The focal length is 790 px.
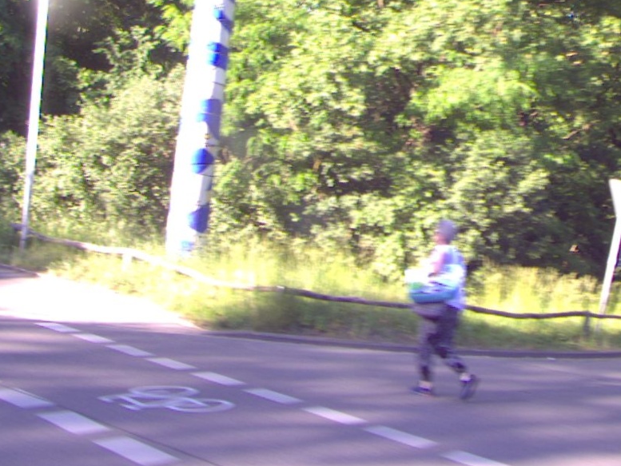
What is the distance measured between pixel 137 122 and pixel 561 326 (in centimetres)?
910

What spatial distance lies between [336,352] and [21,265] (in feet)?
18.8

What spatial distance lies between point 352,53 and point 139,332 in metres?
5.84

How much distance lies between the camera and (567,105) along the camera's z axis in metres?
15.1

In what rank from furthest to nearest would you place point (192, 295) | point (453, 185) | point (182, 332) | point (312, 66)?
1. point (453, 185)
2. point (312, 66)
3. point (192, 295)
4. point (182, 332)

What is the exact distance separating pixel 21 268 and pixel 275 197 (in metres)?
4.78

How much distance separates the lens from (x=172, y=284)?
34.9 ft

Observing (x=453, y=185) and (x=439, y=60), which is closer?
(x=453, y=185)

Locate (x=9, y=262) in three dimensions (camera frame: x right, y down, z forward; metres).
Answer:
(-4.60, 0.44, 12.90)

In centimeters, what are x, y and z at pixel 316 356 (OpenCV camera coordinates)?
(10, 135, 899)

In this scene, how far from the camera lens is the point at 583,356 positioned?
38.4ft

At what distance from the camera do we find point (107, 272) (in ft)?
39.7

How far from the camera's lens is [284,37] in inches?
655

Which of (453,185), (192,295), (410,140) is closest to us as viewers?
(192,295)

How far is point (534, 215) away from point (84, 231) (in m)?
9.21

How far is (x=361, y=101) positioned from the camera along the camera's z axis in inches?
517

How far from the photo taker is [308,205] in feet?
51.4

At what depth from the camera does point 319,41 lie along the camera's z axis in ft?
46.0

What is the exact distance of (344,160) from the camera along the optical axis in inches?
580

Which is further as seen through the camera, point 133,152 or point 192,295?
point 133,152

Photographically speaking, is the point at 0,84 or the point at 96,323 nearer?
the point at 96,323

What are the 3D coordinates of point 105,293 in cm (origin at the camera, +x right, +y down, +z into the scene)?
(-277, 80, 1126)

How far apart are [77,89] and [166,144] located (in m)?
3.30
